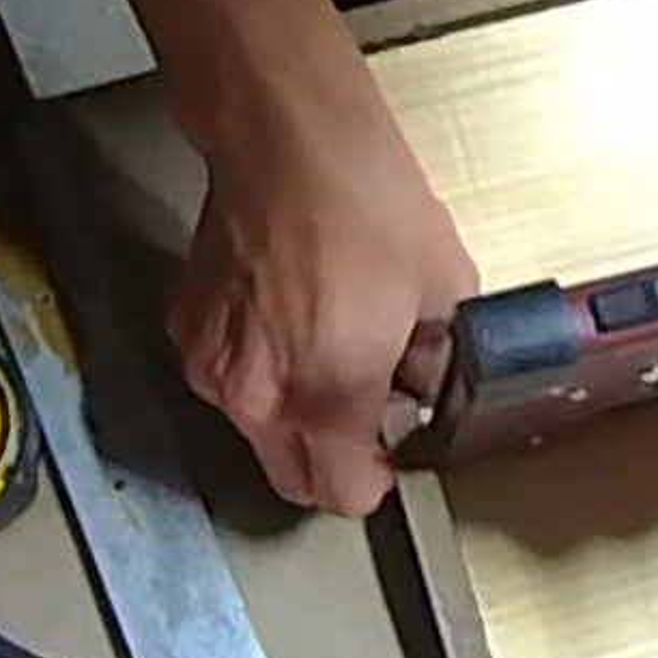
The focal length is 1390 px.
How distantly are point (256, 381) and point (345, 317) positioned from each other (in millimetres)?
31

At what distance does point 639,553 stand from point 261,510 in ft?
0.40

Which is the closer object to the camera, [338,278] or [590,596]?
[338,278]

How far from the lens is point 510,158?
0.47 m

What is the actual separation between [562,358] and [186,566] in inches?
6.43

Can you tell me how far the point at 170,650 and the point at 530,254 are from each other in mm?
173

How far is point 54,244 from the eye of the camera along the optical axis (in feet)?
1.52

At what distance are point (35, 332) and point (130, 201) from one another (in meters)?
0.06

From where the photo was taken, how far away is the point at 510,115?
478 mm

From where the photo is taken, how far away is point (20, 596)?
16.98 inches

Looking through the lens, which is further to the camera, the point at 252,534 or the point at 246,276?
the point at 252,534

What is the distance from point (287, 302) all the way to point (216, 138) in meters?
0.05

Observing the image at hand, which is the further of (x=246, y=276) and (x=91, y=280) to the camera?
(x=91, y=280)

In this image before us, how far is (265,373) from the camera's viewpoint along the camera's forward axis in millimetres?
376

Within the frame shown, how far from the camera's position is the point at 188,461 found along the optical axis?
44.2cm

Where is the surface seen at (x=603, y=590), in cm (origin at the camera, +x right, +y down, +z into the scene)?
(8.6, 8.2, 43.1)

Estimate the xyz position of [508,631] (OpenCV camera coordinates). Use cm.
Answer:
(5.5, 9.3, 42.4)

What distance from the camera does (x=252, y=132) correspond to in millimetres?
360

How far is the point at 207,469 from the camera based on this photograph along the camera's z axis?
1.447 ft

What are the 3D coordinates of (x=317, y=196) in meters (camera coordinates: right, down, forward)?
(-0.003, -0.034, 0.361)

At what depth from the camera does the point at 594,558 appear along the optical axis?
0.43 m
